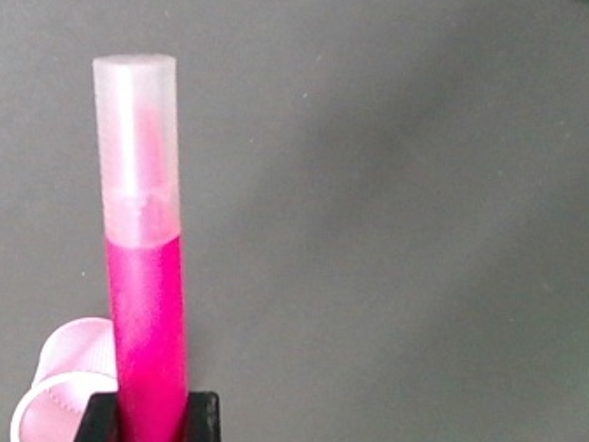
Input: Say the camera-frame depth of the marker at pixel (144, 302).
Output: Around 13 centimetres.
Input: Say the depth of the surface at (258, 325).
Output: Around 53 centimetres.
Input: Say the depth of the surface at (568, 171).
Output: Around 55 centimetres.
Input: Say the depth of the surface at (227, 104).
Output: Around 48 centimetres.
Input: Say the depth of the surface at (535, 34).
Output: Around 52 centimetres.
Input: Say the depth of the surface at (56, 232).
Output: Around 48 centimetres.
